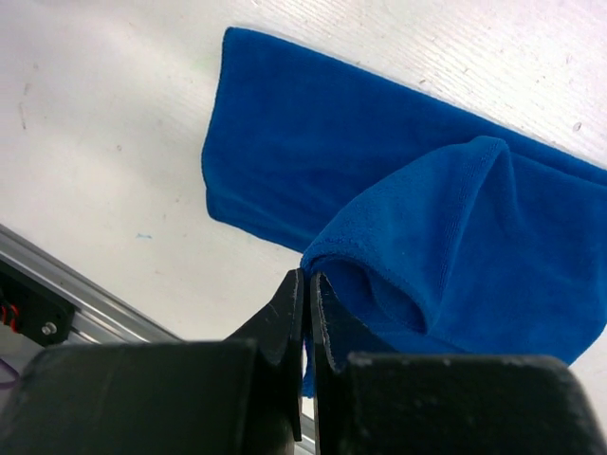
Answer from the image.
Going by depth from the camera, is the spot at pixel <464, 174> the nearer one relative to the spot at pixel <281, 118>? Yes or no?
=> Yes.
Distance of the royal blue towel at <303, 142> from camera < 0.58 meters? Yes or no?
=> Yes.
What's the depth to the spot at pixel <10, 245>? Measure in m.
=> Roughly 0.380 meters.
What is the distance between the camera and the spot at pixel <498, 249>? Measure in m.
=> Roughly 0.267 meters.
